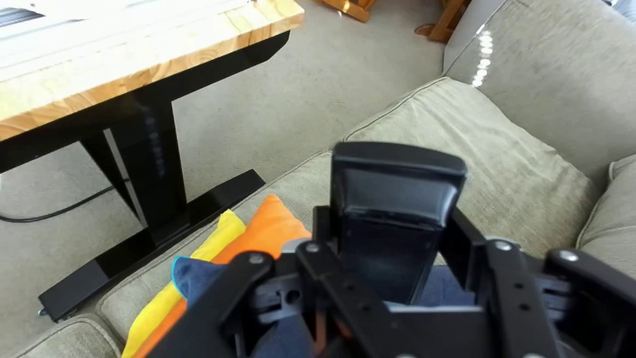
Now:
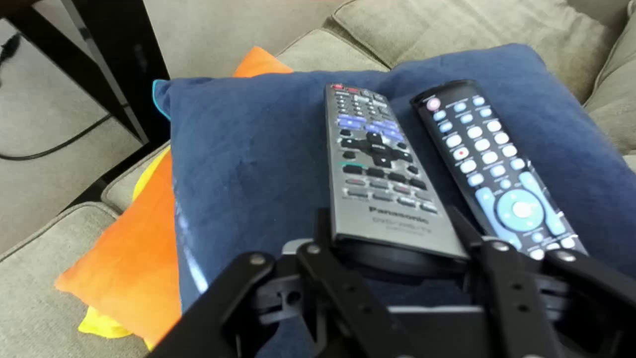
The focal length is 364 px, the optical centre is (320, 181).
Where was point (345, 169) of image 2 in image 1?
out of view
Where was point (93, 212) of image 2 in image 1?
[86, 330]
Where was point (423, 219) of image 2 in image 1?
out of view
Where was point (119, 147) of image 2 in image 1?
[117, 220]
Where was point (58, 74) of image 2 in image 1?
hidden
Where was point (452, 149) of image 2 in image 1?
out of view
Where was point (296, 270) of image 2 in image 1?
on the gripper
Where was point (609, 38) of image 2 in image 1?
[592, 192]
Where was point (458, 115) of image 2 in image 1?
out of view
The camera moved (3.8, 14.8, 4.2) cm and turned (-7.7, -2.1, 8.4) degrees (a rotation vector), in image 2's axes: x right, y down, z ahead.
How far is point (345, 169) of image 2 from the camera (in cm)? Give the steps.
Same point in image 1: out of view, so can't triangulate
Depth by eye ~ 17.0 cm
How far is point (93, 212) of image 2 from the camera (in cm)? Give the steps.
Same point in image 1: (86, 330)
Lens distortion: small
Without the rotation = (86, 330) rotated by (7.7, 2.1, -8.4) degrees = (134, 302)
Disparity in y = 302 - 212 = 90 px
Pixels from centre = 302 - 181 = 121 px
Depth = (focal length * move down - pixels from centre * move ahead) / disparity = (364 * 14.8 - 121 * 4.2) / 90 = (5387.2 - 508.2) / 90 = 4879 / 90 = 54.2 cm
